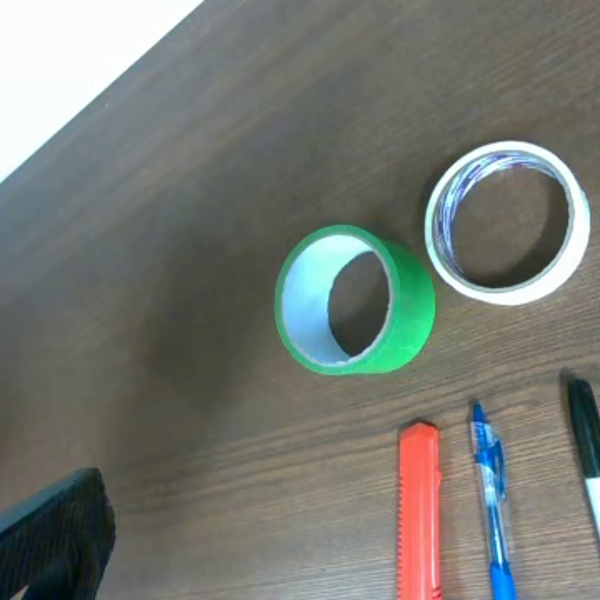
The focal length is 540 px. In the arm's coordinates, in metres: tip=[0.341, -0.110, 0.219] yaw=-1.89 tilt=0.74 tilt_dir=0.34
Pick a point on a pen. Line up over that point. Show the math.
Pen: pixel (587, 430)
Spot straight below the gripper: (578, 412)
Gap right in the picture ≈ 0.004 m
Gap up in the picture ≈ -0.010 m
Picture right, in the arm's axes = (cos(yaw), sin(yaw)) = (cos(-1.89), sin(-1.89)) = (-0.314, -0.949)
Picture up, in the arm's axes = (-sin(yaw), cos(yaw)) = (0.949, -0.314)
Move = gap right × picture right + gap up × picture up = 0.004 × (-0.314, -0.949) + (-0.010) × (0.949, -0.314) = (-0.011, -0.001) m
Goal = tip + move = (0.341, -0.110) + (-0.011, -0.001) = (0.330, -0.111) m
Distance to move = √((-0.011)² + (-0.001)²) = 0.011 m
Lined up before the move (within 0.02 m)? 0.011 < 0.02, so yes
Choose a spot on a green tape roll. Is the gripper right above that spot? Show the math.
Green tape roll: pixel (339, 242)
Spot straight below the gripper: (578, 412)
Gap right in the picture ≈ -0.134 m
Gap up in the picture ≈ 0.100 m
Picture right, in the arm's axes = (cos(yaw), sin(yaw)) = (cos(-1.89), sin(-1.89)) = (-0.314, -0.949)
Picture up, in the arm's axes = (-sin(yaw), cos(yaw)) = (0.949, -0.314)
Move = gap right × picture right + gap up × picture up = -0.134 × (-0.314, -0.949) + 0.100 × (0.949, -0.314) = (0.137, 0.096) m
Goal = tip + move = (0.341, -0.110) + (0.137, 0.096) = (0.478, -0.014) m
Distance to move = √(0.137² + 0.096²) = 0.167 m
Lined up (within 0.02 m)? 0.167 ≥ 0.02, so no
